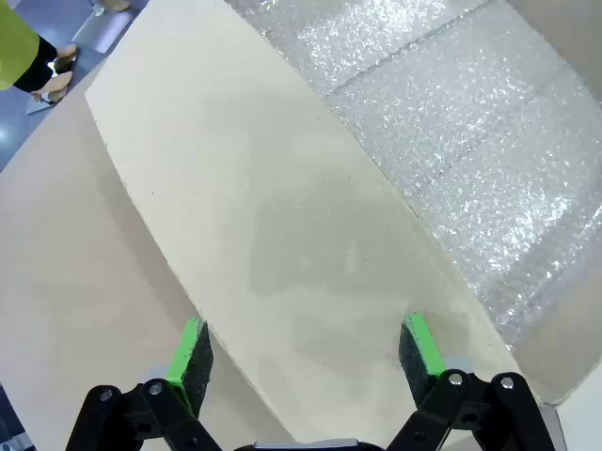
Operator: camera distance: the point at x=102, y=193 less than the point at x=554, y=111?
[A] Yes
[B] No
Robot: B
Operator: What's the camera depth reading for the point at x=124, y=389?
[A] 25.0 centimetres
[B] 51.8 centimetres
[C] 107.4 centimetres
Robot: A
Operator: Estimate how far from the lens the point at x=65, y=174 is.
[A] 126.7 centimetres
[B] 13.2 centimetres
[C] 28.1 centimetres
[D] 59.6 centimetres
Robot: C
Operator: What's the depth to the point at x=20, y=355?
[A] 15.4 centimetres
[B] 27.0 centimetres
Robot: B
